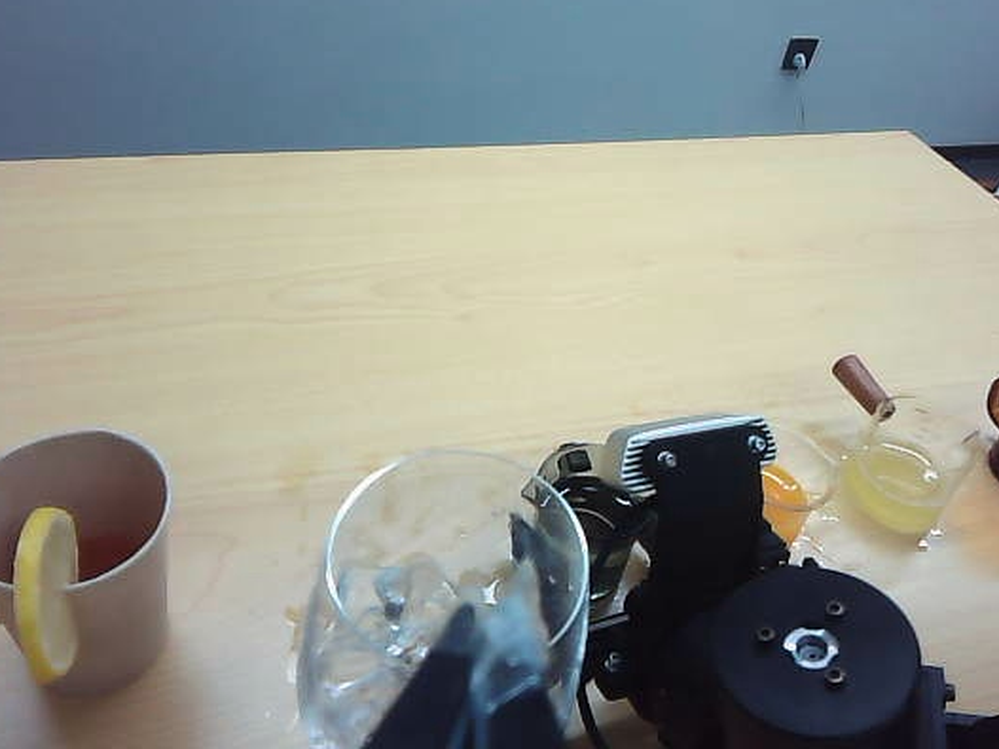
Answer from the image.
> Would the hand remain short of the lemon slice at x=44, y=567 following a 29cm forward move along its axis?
No
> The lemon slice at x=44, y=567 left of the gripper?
Yes
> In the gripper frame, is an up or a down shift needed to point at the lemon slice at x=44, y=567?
Down
